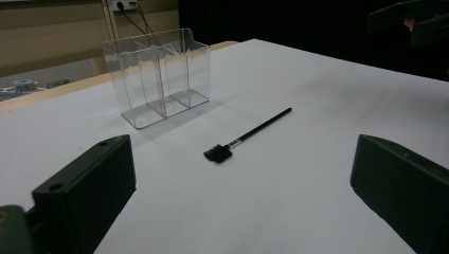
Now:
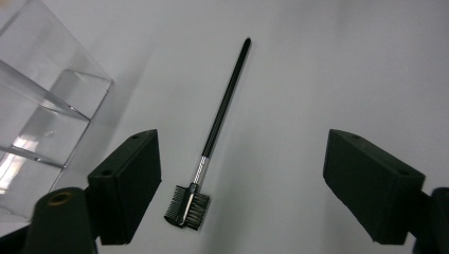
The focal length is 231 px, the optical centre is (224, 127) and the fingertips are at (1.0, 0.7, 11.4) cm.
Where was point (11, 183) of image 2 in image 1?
[139, 112]
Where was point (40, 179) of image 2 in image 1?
[151, 117]
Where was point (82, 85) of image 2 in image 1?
[193, 96]
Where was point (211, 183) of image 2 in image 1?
[237, 151]
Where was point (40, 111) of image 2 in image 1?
[169, 97]
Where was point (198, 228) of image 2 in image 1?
[219, 163]
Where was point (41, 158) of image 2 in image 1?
[157, 111]
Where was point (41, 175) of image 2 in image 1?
[153, 116]
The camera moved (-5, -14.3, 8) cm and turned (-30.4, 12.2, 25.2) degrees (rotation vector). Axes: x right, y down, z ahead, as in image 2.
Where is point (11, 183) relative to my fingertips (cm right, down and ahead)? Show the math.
Match in image 1: (139, 112)
Lens distortion: small
Without the rotation = (139, 112) rotated by (30.4, -12.2, -25.2) degrees = (30, 31)
Disparity in y = 31 − 183 = -152 px
Pixels from centre = 31 − 127 = -96 px
Depth = (focal length × move down − pixels from centre × move ahead) ÷ disparity = (231 × (-14.3) − (-96) × 8) ÷ (-152) = (-3303.3 − (-768)) ÷ (-152) = -2535.3 ÷ (-152) = 16.7 cm
Right of the camera ≈ -15.6 cm
Down from the camera ≈ 4.1 cm
Offset = (right, down, depth) − fingertips = (-15.6, 4.1, 16.7) − (1.0, 0.7, 11.4) = (-16.6, 3.4, 5.3) cm
If I closed now, would that point be between the fingertips? no
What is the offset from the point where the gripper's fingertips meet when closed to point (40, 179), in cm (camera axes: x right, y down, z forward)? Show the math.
Match in image 1: (151, 117)
Lens distortion: small
Without the rotation = (151, 117) rotated by (30.4, -12.2, -25.2) degrees = (49, 31)
Disparity in y = 31 − 179 = -148 px
Pixels from centre = 31 − 127 = -96 px
Depth = (focal length × move down − pixels from centre × move ahead) ÷ disparity = (231 × (-14.3) − (-96) × 8) ÷ (-148) = (-3303.3 − (-768)) ÷ (-148) = -2535.3 ÷ (-148) = 17.1 cm
Right of the camera ≈ -13.8 cm
Down from the camera ≈ 3.9 cm
Offset = (right, down, depth) − fingertips = (-13.8, 3.9, 17.1) − (1.0, 0.7, 11.4) = (-14.8, 3.2, 5.7) cm
If I closed now, would that point be between the fingertips? no
